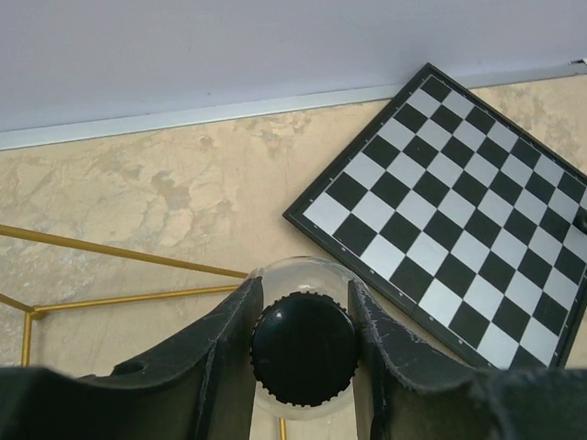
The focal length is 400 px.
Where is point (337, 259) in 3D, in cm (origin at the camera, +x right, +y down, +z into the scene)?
(4.4, 4.0, 39.4)

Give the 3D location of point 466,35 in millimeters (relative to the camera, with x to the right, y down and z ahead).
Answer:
(223, -238, 490)

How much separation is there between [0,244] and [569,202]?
23.91 inches

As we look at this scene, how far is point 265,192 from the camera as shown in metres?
0.425

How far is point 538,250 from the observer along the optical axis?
42.3 centimetres

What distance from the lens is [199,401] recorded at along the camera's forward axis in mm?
73

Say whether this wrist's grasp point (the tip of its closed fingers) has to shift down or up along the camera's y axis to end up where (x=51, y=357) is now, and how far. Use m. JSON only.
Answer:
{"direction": "down", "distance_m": 0.086}

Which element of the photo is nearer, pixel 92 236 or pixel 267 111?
pixel 92 236

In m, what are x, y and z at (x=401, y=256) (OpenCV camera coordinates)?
(0.110, 0.037, 0.394)

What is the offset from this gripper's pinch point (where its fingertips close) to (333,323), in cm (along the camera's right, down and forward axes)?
(0.7, 0.3, -4.0)

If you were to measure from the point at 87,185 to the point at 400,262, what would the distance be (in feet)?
1.038

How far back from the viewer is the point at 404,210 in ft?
1.370

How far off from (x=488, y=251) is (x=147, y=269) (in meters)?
0.348

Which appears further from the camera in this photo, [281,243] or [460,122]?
[460,122]

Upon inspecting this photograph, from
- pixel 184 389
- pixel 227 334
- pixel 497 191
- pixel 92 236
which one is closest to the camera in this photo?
pixel 184 389

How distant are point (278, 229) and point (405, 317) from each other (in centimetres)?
15.6

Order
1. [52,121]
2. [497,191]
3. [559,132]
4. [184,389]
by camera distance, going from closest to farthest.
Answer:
[184,389] < [52,121] < [497,191] < [559,132]

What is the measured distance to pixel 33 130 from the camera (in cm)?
41.7

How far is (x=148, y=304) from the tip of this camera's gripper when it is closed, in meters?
0.253

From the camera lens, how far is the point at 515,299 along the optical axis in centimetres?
39.3

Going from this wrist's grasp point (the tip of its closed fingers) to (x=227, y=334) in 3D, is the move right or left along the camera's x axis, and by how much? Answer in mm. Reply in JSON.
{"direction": "left", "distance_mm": 20}

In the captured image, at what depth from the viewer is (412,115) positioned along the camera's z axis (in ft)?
1.567

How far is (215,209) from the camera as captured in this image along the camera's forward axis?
0.407 metres

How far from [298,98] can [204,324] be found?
16.67 inches

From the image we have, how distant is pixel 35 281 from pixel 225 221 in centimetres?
16.9

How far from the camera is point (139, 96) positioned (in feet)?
1.405

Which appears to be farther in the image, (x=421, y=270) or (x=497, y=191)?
(x=497, y=191)
